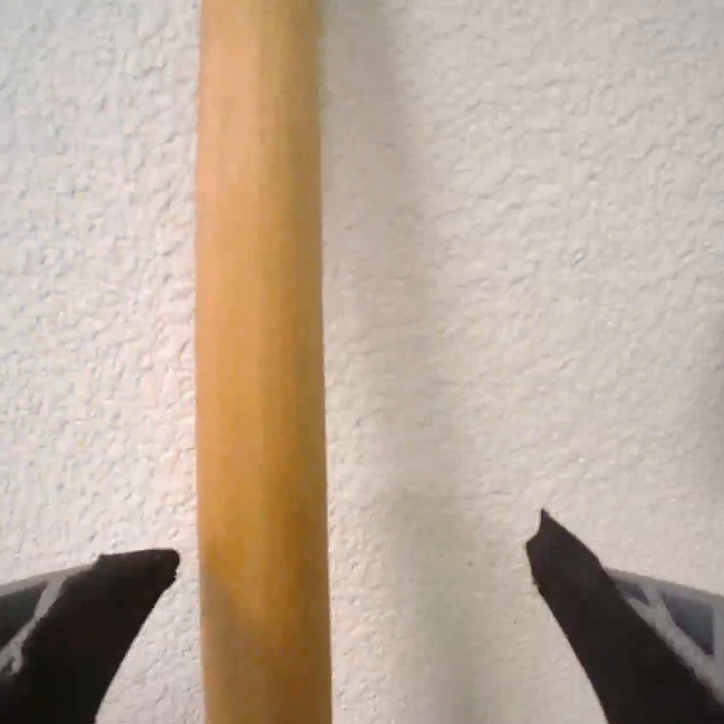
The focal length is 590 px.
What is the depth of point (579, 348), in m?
0.184
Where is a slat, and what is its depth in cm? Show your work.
Position in the image: (261, 318)
Edge pixels: (195, 416), (324, 413)
Apparent size = √((324 - 195)² + (416 - 413)²) = 129 px
True size ≈ 2.8 cm
Distance from the camera = focal length × true size / apparent size = 590 × 2.8 / 129 = 12.8 cm
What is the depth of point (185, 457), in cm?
19.3
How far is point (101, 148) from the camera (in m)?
0.176
